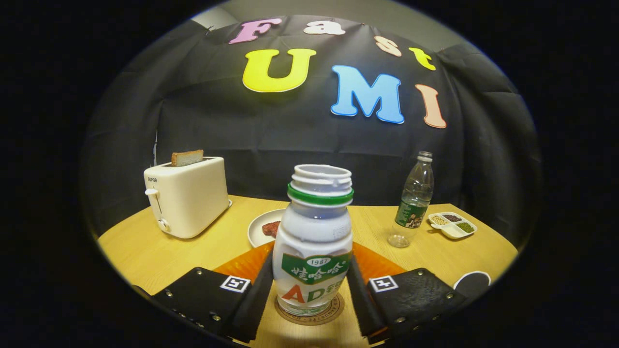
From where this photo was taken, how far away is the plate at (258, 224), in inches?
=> 12.7
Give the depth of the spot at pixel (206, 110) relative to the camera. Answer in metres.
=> 0.471
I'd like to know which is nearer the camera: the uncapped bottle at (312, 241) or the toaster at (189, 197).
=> uncapped bottle
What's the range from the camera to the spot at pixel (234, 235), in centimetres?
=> 30.2
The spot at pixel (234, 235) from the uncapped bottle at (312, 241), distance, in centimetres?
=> 29.3
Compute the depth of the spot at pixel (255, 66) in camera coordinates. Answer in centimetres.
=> 44.8
